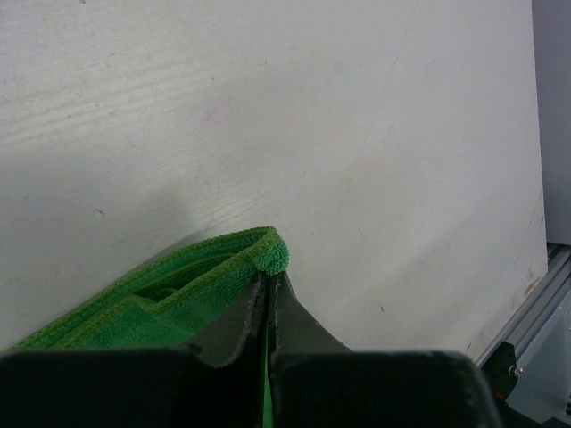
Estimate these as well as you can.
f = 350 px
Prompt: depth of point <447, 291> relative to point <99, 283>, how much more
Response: It's 17.8 centimeters farther away.

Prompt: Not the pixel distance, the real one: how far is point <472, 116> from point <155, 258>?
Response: approx 30.8 centimeters

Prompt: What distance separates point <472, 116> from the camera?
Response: Roughly 32.9 centimeters from the viewpoint.

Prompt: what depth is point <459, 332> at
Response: I'd estimate 37.1 centimeters.

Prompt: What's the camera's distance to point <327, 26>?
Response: About 22.3 centimeters.

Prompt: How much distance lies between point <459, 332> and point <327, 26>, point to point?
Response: About 32.8 centimeters.

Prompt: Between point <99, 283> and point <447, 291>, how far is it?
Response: The distance is about 31.0 centimeters.

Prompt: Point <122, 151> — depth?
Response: About 16.7 centimeters.

